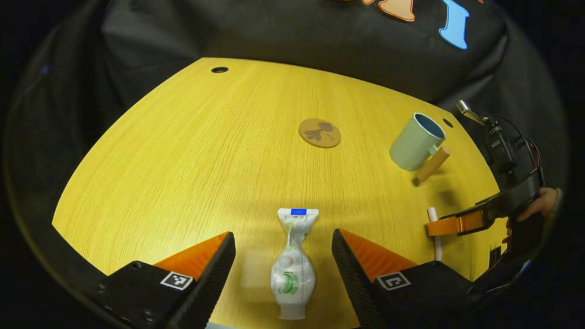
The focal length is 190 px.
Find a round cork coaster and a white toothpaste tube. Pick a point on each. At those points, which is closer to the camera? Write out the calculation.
Round cork coaster: pixel (318, 131), depth ≈ 34.2 cm
White toothpaste tube: pixel (292, 275), depth ≈ 15.4 cm
Comparison: 15.4 < 34.2
Closer: white toothpaste tube
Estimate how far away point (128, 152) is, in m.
0.243
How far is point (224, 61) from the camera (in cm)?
53.7
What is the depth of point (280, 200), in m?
0.241
